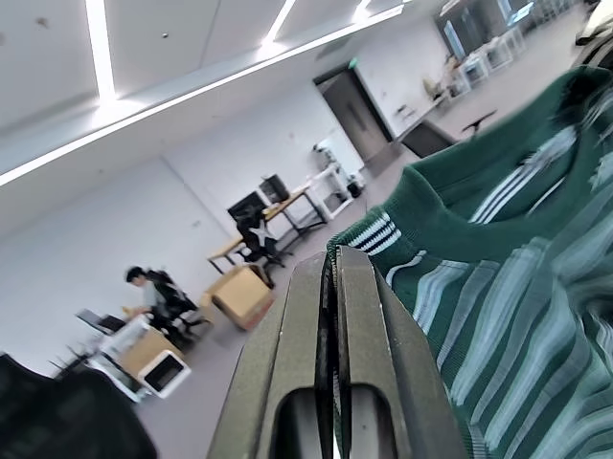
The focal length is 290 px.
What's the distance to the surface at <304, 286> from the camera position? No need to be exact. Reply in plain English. 0.08 m or so.
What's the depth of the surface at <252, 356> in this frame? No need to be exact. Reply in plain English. Estimated at 0.06 m.
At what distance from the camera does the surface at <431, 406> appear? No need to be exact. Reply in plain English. It's 0.05 m away.
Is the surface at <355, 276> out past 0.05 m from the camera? Yes
